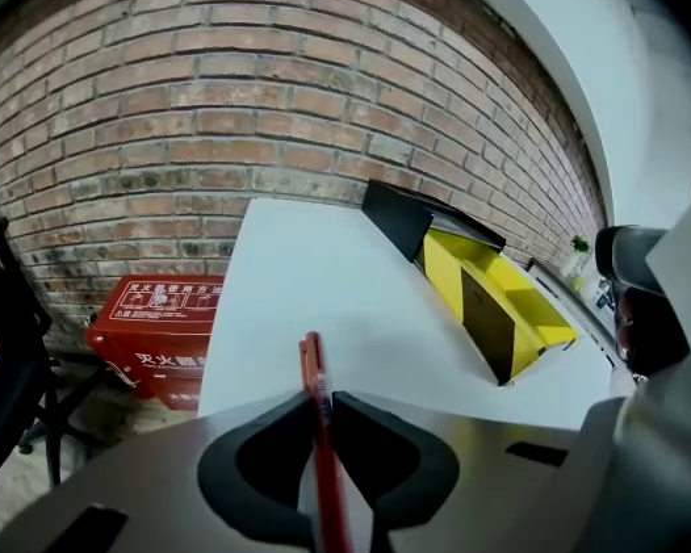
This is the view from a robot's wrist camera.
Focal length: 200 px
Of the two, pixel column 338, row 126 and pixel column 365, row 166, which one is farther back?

pixel column 365, row 166

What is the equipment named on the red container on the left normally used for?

It is a fire extinguisher, which is normally used for putting out small fires.

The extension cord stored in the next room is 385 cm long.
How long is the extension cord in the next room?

The extension cord is 385 cm long.

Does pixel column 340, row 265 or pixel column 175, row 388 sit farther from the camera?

pixel column 175, row 388

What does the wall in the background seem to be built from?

It seems to be made of bricks in reddish, tan and grey tones.

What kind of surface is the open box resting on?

A plain white tabletop.

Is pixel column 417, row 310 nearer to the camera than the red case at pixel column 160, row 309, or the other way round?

pixel column 417, row 310

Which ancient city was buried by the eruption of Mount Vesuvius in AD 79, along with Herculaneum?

Pompeii was buried by that eruption.

